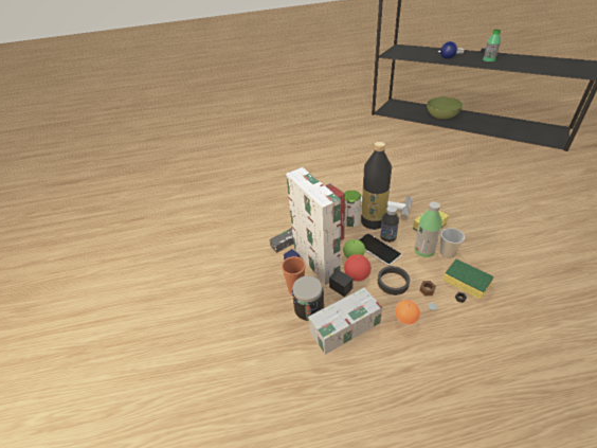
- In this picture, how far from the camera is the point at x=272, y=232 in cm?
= 127.0
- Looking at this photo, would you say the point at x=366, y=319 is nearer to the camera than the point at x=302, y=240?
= Yes
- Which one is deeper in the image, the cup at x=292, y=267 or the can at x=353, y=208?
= can
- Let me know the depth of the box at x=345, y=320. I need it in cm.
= 89.2
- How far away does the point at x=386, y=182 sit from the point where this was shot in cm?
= 112.1
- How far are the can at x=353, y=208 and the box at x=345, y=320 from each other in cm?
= 43.2
